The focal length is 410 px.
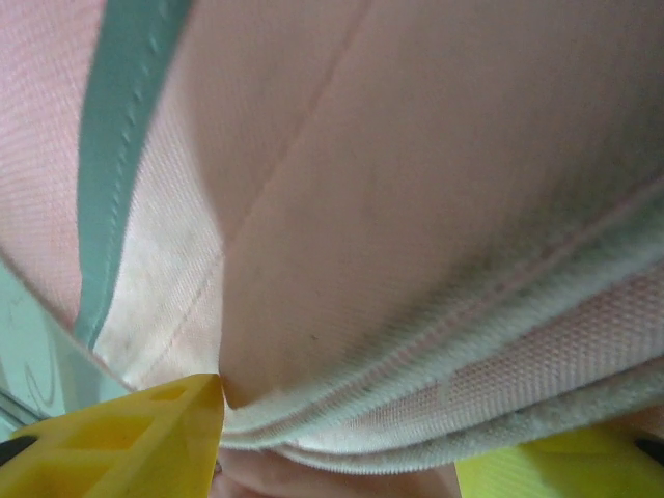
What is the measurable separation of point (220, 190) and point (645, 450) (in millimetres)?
90

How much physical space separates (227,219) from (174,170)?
0.017 m

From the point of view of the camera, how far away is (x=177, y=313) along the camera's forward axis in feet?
0.371

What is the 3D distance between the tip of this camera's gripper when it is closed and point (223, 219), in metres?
0.048

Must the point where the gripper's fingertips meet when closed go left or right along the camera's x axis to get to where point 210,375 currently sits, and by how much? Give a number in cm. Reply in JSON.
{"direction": "left", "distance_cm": 2.8}

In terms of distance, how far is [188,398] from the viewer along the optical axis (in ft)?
0.254

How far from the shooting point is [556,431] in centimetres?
6.3

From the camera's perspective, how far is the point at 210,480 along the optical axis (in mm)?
86

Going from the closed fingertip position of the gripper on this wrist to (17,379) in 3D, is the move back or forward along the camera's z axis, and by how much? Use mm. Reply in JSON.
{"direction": "forward", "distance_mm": 386}

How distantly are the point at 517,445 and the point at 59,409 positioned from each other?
19.69 inches

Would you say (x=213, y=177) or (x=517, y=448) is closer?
(x=517, y=448)

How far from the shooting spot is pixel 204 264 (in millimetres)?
102

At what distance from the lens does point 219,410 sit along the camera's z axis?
0.301 ft

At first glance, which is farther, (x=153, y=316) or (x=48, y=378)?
(x=48, y=378)

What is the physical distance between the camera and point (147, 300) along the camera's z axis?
4.72 inches

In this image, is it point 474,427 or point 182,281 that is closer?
point 474,427

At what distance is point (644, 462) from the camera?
0.058 metres

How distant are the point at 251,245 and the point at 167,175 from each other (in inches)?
1.06

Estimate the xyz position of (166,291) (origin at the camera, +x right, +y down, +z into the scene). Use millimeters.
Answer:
(-45, 12, 113)

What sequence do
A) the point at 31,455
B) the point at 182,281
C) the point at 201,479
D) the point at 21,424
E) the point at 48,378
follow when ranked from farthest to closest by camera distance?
the point at 21,424
the point at 48,378
the point at 182,281
the point at 201,479
the point at 31,455

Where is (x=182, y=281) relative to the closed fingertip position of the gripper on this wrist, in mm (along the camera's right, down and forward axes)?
(-41, -25, 14)

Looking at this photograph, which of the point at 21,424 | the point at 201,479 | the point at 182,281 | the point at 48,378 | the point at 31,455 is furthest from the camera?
the point at 21,424

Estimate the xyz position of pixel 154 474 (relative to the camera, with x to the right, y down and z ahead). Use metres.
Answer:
(-0.027, 0.035, 0.061)

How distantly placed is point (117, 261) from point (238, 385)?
5.4 centimetres

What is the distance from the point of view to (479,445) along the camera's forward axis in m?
0.072

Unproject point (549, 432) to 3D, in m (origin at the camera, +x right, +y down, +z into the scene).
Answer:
(0.035, 0.029, 0.064)

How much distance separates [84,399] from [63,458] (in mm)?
394
